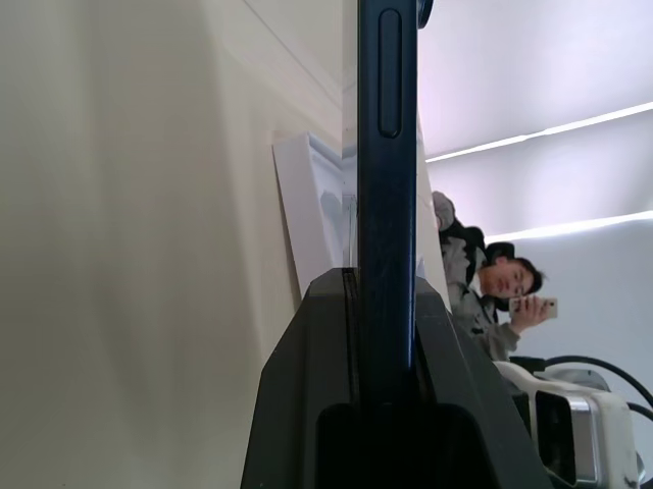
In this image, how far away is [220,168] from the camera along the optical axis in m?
0.18

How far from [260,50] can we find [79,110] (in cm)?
14.5

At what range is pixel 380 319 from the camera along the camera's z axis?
63mm

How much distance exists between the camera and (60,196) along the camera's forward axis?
0.343 ft

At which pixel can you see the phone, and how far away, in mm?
[387,183], 62 mm

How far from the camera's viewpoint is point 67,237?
4.11 inches

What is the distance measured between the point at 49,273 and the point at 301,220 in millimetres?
134

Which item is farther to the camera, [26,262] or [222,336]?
[222,336]

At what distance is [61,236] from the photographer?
0.10 m

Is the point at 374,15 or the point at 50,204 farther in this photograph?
the point at 50,204

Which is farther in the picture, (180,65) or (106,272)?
(180,65)

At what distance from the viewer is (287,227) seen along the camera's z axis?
0.22 meters

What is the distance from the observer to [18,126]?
0.10 m

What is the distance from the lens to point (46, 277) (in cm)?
9.8

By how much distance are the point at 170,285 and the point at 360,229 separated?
0.306ft

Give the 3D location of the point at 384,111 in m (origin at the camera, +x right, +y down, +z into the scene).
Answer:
(0.009, -0.021, 0.063)

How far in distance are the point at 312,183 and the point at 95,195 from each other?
12.3 cm

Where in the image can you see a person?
(489, 289)

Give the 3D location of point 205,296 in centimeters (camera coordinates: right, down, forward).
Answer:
(-4.5, 1.9, 15.0)
